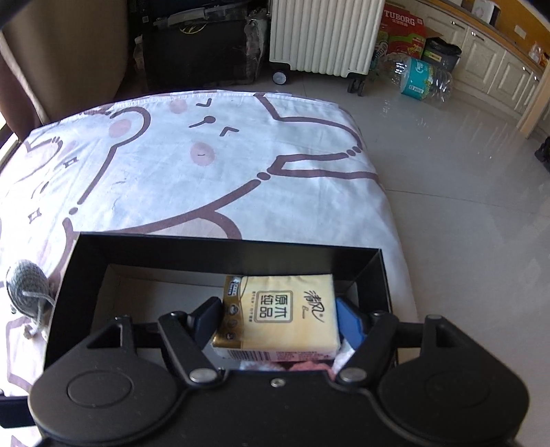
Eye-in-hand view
- quick check: the spot at column 334, row 62 or the spot at column 215, row 310 closer to cam?
- the spot at column 215, row 310
- quick check: the spot at column 299, row 81 or the spot at column 222, row 198 closer to cam?
- the spot at column 222, row 198
- quick check: the spot at column 275, row 249 or the spot at column 90, row 184 closer to cam?
- the spot at column 275, row 249
